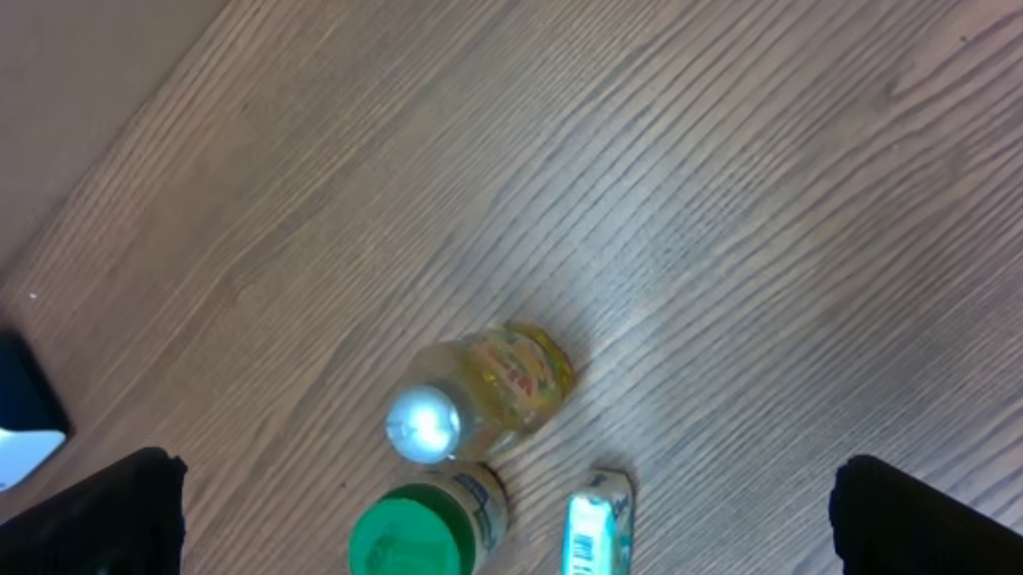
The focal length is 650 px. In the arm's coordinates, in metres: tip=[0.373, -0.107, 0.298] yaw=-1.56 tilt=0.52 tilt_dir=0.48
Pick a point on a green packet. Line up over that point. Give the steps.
Green packet: at (598, 522)
Spot straight below the gripper: (654, 324)
Error right in the picture ≈ -0.025 m
Error up in the picture ≈ -0.102 m
Picture right, in the arm's axes = (cos(yaw), sin(yaw)) = (cos(-1.56), sin(-1.56)) = (0.011, -1.000)
Picture up, in the arm's axes = (-sin(yaw), cos(yaw)) = (1.000, 0.011)
Move = error right × picture right + error up × picture up = -0.025 × (0.011, -1.000) + (-0.102) × (1.000, 0.011) = (-0.102, 0.024) m
Goal = tip + move = (0.373, -0.107) + (-0.102, 0.024) = (0.271, -0.083) m
Distance to move = √((-0.102)² + 0.024²) = 0.105 m
Lined up before moving (within 0.02 m)? 0.105 ≥ 0.02, so no
